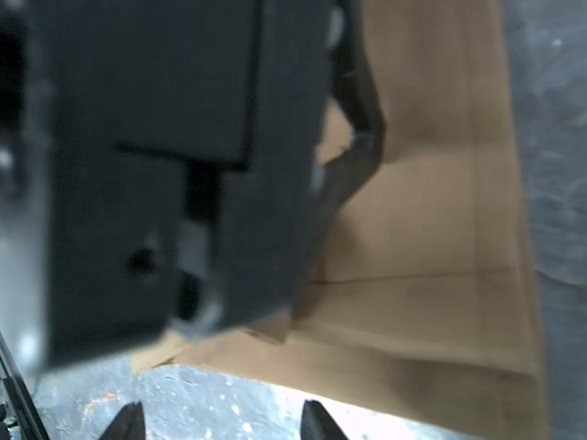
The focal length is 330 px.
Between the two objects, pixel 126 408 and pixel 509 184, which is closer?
pixel 126 408

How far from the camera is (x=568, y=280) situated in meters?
0.10

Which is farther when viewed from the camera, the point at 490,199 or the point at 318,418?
the point at 490,199

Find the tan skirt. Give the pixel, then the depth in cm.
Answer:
(425, 242), 11.8 cm

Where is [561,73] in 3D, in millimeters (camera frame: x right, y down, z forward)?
(66, -35, 104)

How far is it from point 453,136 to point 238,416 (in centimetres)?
14.0

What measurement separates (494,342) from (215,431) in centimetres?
13.0

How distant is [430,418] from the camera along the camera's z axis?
11.4cm

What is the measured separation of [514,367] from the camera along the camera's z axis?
0.341 feet

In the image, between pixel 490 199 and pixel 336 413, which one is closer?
pixel 490 199

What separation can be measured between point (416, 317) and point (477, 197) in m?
0.04

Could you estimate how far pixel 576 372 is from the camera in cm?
9.8

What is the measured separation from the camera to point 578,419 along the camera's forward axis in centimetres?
9.7

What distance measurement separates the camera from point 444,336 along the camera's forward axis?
0.11m

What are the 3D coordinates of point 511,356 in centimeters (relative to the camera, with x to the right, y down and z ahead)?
(5.7, 3.5, 10.4)

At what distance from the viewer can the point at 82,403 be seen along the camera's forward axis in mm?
255

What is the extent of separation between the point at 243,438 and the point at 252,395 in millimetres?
21

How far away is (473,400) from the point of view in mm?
108
